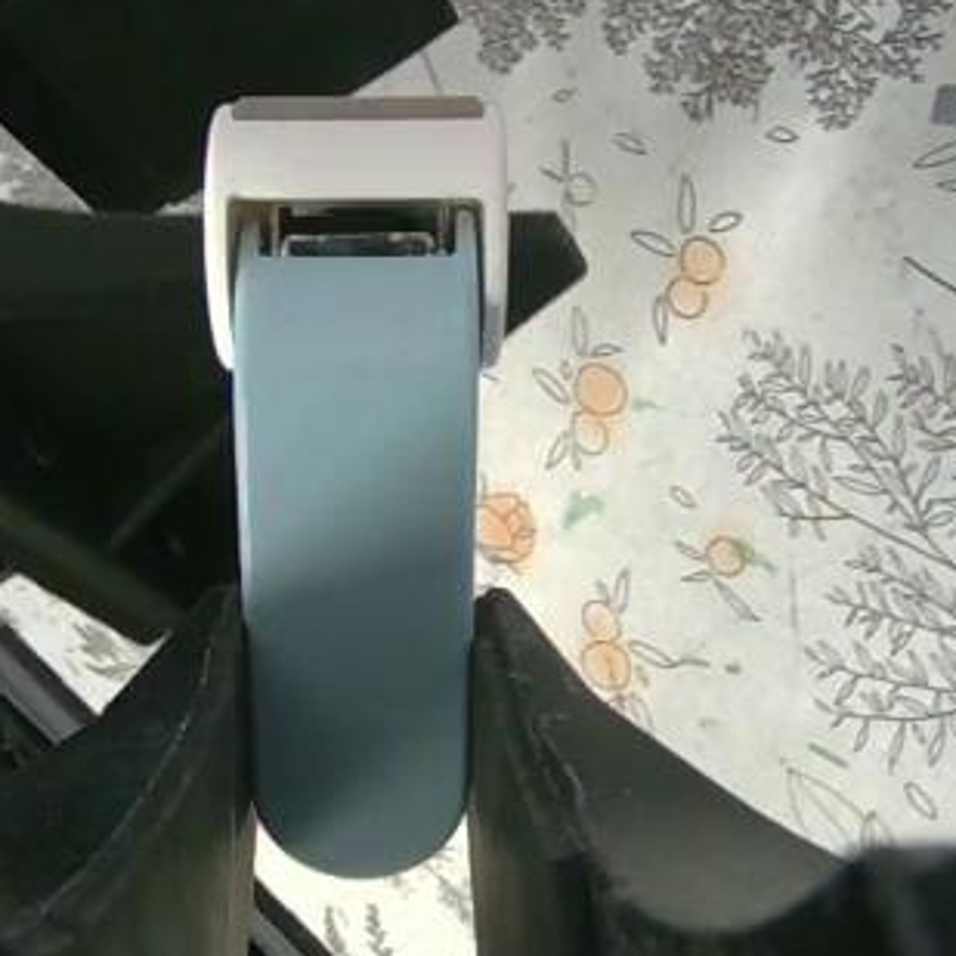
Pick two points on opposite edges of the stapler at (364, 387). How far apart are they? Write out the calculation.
Real size ≈ 7.5 cm
Endpoints: (352, 97), (386, 875)
Apparent size = √((386 − 352)² + (875 − 97)²) = 779 px
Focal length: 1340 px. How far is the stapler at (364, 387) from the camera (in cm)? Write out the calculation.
Distance from the camera = focal length × real size ÷ apparent size = 1340 × 7.5 ÷ 779 = 12.9 cm
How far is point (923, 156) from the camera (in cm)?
22.5
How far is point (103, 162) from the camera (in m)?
0.243
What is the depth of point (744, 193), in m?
0.249
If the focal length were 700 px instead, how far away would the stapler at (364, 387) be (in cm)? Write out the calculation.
Distance from the camera = focal length × real size ÷ apparent size = 700 × 7.5 ÷ 779 = 6.7 cm
